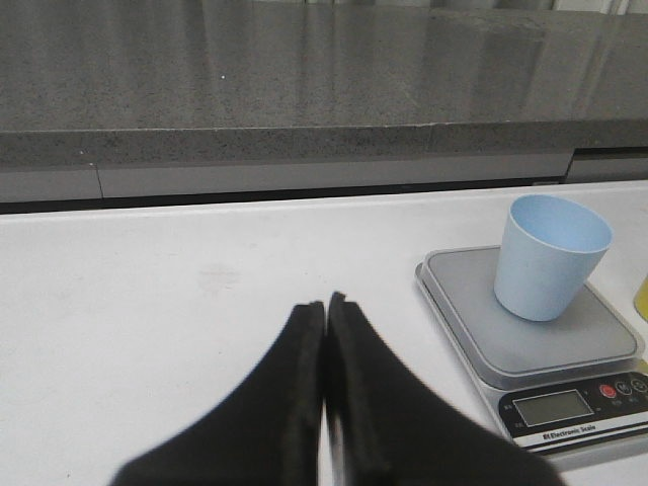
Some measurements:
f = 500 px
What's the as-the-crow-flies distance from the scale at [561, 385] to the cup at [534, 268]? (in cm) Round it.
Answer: 9 centimetres
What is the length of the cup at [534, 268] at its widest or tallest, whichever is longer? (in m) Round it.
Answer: 0.10 metres
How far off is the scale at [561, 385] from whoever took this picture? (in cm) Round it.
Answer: 38 centimetres
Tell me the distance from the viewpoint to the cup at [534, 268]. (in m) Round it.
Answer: 0.37 metres
